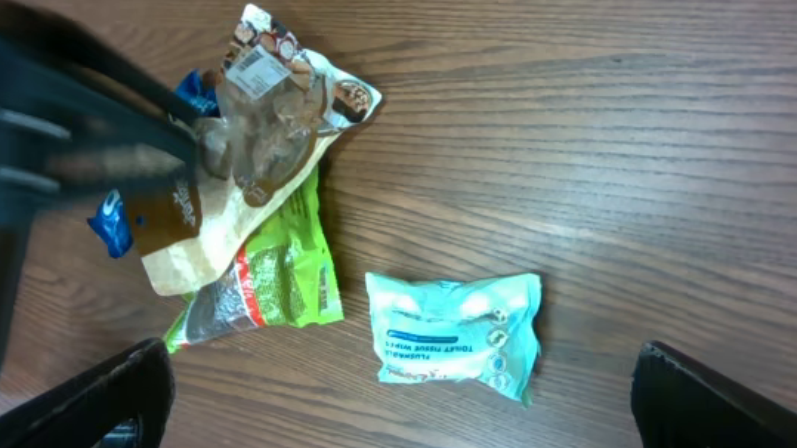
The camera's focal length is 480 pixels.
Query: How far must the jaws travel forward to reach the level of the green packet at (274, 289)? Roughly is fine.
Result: about 23 cm
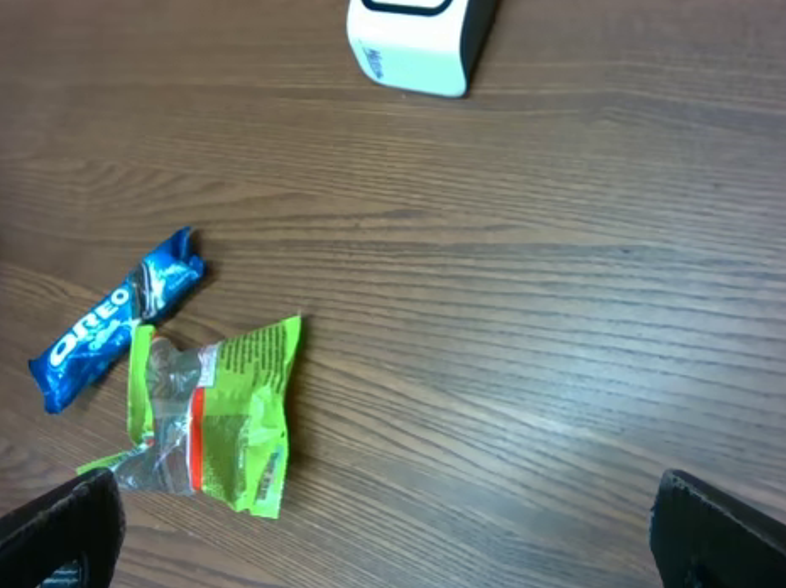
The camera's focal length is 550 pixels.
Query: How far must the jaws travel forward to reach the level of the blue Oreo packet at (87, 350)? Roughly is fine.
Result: about 32 cm
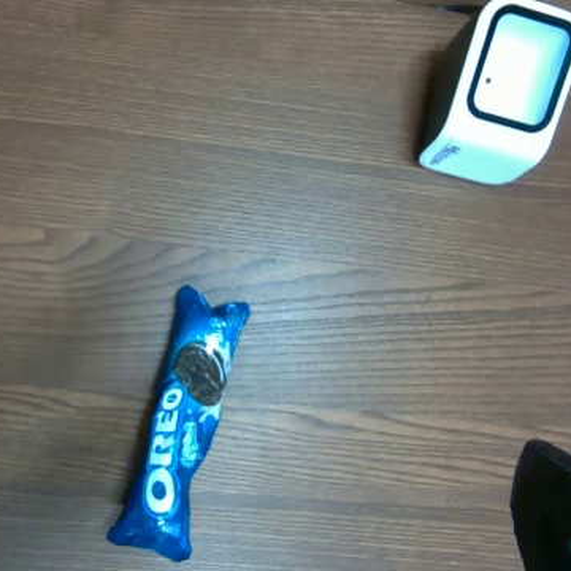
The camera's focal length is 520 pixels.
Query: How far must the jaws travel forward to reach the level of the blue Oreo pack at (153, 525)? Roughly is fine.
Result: about 18 cm
